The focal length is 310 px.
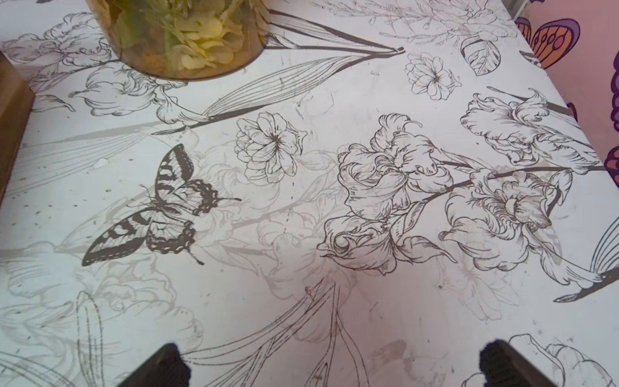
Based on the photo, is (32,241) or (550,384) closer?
(550,384)

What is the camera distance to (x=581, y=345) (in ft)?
0.605

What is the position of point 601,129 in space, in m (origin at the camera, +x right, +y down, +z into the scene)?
(0.311, -0.063, 0.303)

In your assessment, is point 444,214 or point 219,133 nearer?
point 444,214

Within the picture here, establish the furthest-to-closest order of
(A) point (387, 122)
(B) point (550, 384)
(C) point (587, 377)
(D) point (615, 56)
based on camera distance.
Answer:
(D) point (615, 56) → (A) point (387, 122) → (C) point (587, 377) → (B) point (550, 384)

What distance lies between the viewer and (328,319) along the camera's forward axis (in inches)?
7.27

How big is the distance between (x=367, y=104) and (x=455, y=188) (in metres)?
0.103

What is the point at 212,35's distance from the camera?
244 millimetres

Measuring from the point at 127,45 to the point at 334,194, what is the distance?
0.636 feet

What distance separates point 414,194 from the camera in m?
0.232

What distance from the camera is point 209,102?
0.262m

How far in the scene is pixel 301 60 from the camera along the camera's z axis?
0.977 feet

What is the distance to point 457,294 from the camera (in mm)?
196

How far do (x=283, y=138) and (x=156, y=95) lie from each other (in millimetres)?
109

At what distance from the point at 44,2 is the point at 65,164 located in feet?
0.623

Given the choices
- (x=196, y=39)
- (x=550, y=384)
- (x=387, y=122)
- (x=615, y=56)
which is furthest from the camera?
(x=615, y=56)

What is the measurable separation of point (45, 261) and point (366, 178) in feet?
0.673

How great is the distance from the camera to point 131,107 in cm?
25.2

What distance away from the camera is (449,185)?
9.36 inches

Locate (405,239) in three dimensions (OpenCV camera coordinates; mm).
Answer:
(68, 30, 213)

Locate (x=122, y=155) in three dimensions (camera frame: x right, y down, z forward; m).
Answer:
(-0.131, -0.025, 0.230)

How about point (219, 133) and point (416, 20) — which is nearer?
point (219, 133)

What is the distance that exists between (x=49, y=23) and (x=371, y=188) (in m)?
0.318
